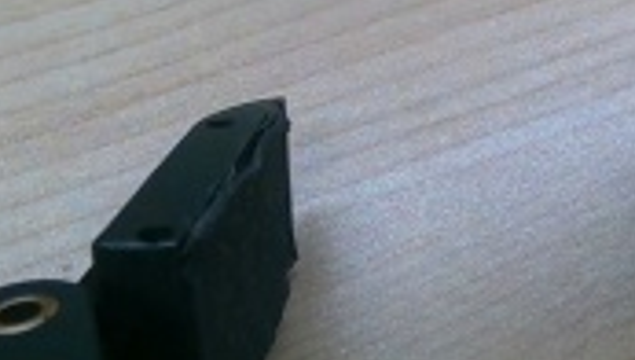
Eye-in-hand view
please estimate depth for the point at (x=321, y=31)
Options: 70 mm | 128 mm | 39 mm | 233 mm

128 mm

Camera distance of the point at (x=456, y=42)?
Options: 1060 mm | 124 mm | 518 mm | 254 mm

124 mm

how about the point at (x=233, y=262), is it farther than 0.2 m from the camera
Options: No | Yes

No

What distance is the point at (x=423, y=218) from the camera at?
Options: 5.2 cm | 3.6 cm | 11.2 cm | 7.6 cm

11.2 cm

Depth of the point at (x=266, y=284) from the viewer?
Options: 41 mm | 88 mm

88 mm

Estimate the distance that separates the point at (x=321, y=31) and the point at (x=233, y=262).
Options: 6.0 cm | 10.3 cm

6.0 cm

